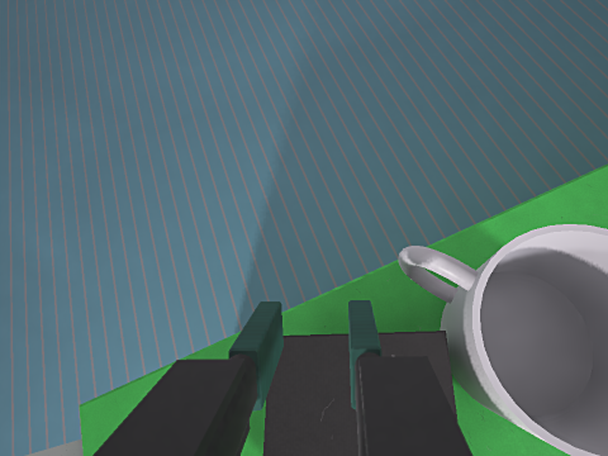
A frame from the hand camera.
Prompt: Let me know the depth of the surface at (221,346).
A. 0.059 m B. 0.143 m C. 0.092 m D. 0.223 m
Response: D

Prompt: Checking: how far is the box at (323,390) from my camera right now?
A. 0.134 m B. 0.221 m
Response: A

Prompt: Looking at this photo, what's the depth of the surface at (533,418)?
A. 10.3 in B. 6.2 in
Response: B

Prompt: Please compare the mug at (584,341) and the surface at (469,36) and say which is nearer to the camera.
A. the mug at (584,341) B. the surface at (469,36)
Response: A

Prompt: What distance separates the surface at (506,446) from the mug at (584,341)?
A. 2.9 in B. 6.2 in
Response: A

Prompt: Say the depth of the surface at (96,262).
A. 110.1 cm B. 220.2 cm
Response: A

